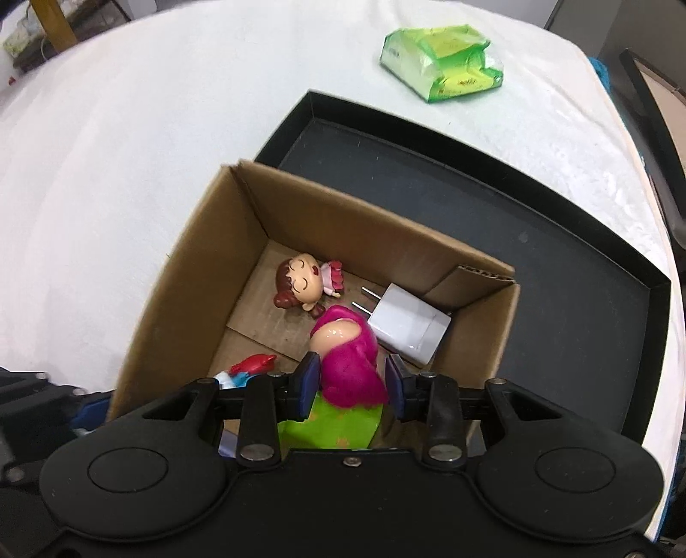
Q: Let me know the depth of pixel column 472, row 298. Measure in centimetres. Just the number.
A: 17
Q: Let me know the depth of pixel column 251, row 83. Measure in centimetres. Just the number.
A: 30
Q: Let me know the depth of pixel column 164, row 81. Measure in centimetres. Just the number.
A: 30
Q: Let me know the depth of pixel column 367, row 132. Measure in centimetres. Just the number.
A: 26
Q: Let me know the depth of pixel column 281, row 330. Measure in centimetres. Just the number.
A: 21
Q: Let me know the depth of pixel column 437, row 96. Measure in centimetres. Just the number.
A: 29
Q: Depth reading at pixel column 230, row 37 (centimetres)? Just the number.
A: 33
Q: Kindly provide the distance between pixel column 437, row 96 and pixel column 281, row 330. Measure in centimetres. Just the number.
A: 28
